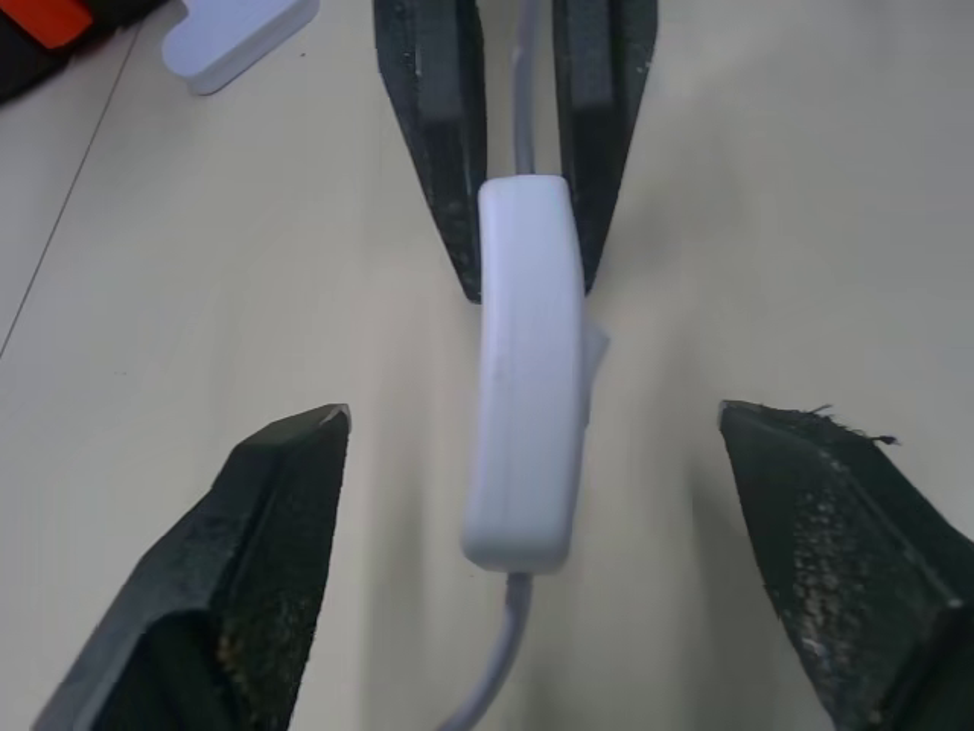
- the white switch max extent (centimeters): 5.9
- the white switch aperture needed (centimeters): 1.5
- depth to the white switch (centimeters): 8.2
